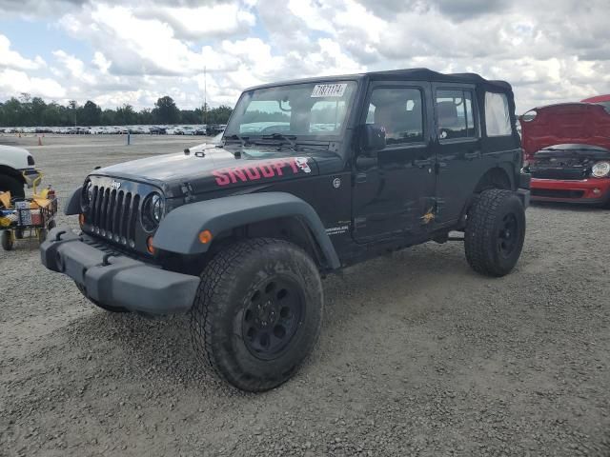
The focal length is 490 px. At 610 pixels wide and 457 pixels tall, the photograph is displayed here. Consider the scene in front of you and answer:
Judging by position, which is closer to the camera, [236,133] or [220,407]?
[220,407]

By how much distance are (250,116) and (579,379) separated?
125 inches

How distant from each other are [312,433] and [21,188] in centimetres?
638

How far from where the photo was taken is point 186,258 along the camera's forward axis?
2922 mm

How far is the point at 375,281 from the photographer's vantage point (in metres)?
4.89

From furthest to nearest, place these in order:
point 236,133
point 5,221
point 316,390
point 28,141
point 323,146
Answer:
point 28,141 → point 5,221 → point 236,133 → point 323,146 → point 316,390

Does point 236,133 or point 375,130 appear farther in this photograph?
point 236,133

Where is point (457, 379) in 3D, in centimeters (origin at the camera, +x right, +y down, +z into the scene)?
(94, 94, 305)

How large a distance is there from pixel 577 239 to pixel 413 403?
4.80 meters

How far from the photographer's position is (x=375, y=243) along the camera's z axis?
3.84m

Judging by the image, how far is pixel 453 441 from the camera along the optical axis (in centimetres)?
247

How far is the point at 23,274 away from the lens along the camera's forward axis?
513 cm

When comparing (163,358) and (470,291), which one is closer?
(163,358)

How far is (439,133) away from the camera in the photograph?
4.28 meters

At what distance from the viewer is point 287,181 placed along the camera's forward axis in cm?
319

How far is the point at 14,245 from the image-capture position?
6.36m

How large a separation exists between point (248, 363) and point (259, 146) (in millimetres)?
1809

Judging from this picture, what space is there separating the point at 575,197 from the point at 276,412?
25.4ft

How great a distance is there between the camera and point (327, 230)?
3461 millimetres

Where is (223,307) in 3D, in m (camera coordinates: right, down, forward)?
(-0.44, 0.42, 2.63)

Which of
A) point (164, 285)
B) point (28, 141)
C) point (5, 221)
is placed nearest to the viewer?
point (164, 285)

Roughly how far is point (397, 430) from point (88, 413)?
171 centimetres

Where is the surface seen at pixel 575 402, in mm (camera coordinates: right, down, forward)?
(1530, 985, 2783)
